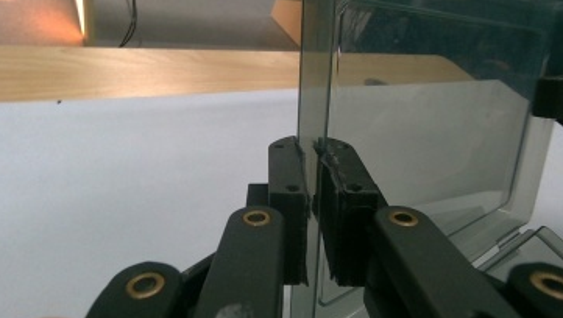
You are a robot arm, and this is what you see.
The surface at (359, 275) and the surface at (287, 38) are 2.081 meters apart.
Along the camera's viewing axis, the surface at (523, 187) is 0.240 meters out.
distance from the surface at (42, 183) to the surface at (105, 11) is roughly 1.665 meters
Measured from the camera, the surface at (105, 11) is 1.527 meters away.
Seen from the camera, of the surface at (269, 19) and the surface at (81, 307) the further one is the surface at (269, 19).
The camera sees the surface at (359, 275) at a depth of 0.085 meters.
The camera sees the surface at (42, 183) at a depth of 0.173 meters.
